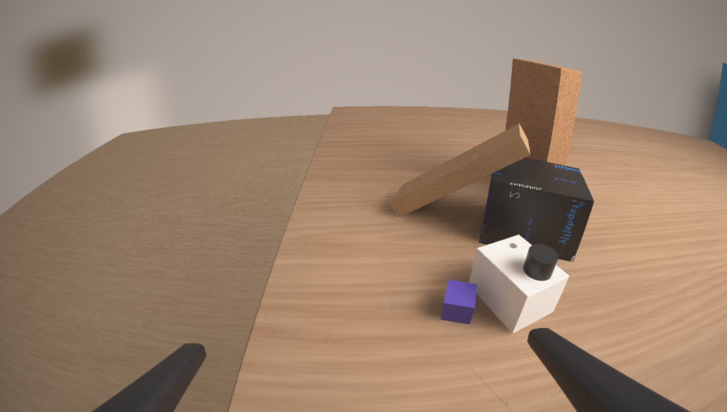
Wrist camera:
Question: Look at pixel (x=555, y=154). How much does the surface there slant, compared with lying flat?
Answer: 90 degrees.

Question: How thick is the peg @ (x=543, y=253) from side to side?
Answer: 1.0 inches.

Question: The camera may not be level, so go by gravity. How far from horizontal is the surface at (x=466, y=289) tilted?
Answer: 0 degrees.

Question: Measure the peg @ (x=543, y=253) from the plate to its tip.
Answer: 0.7 inches.

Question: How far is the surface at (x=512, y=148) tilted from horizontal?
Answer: 90 degrees.

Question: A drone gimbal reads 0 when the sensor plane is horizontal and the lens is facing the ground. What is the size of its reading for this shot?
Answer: 61 degrees.

